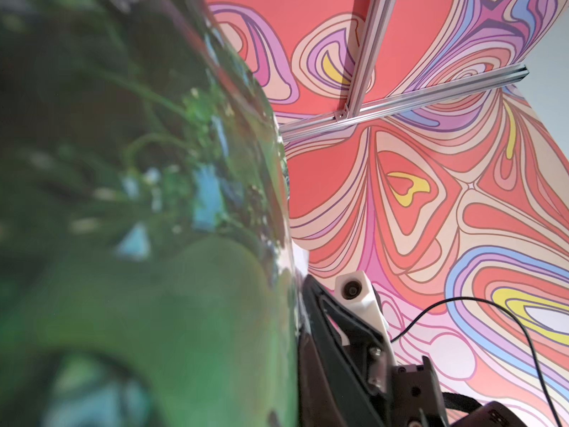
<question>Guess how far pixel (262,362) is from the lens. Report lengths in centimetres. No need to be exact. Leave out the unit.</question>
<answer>6</answer>
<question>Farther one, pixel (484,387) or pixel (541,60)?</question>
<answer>pixel (541,60)</answer>
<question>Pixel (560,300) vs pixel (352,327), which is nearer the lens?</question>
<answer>pixel (352,327)</answer>
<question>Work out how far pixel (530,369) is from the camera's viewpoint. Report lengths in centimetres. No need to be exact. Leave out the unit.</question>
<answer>49</answer>
